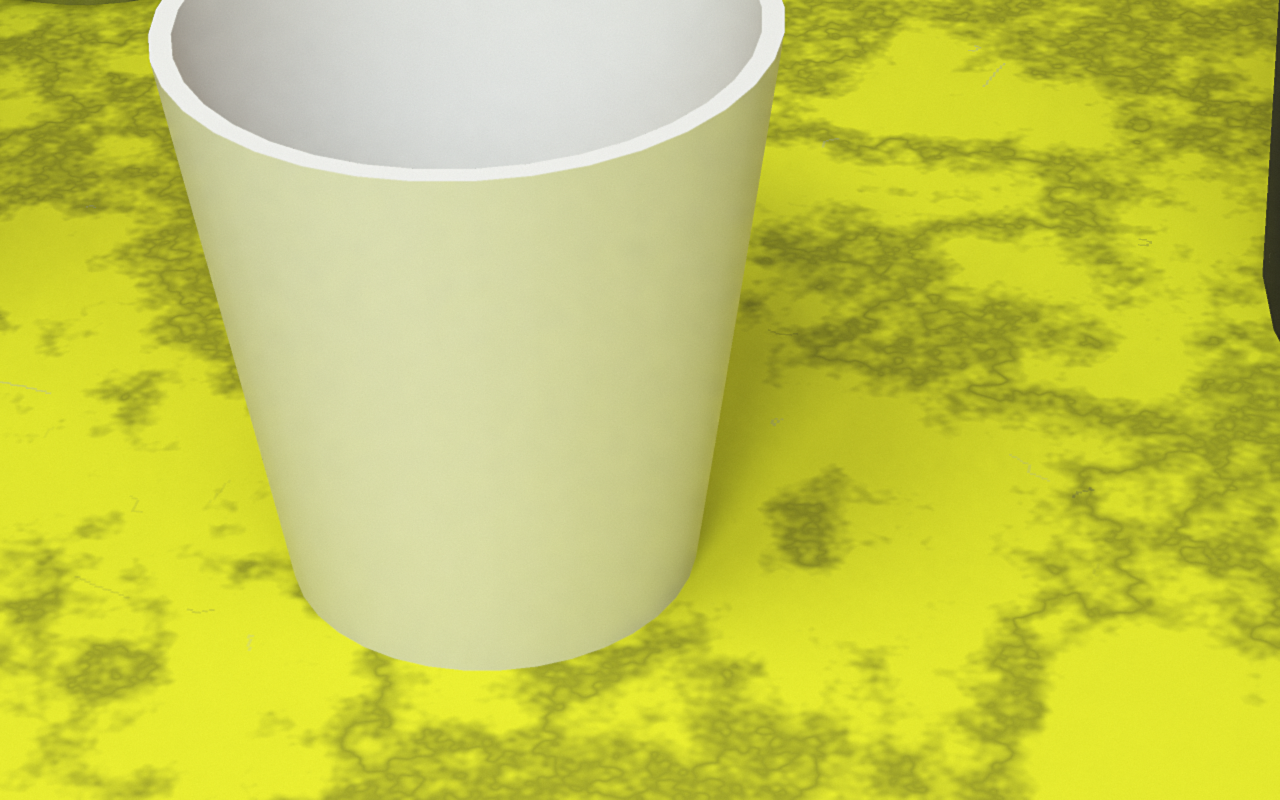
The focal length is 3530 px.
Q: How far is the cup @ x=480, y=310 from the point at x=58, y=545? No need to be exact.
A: I get 0.10 m.
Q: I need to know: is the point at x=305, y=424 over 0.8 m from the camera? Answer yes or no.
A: No.
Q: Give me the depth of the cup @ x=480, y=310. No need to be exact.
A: 0.45 m.
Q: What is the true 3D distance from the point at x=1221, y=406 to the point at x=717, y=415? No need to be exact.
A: About 0.09 m, straight-line.
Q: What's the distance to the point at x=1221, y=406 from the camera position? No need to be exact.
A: Its depth is about 0.55 m.
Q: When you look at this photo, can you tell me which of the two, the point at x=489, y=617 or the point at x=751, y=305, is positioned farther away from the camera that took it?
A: The point at x=751, y=305, by depth.
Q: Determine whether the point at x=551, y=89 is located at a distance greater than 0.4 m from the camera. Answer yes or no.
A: Yes.
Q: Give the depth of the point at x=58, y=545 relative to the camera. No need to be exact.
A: 0.53 m or so.
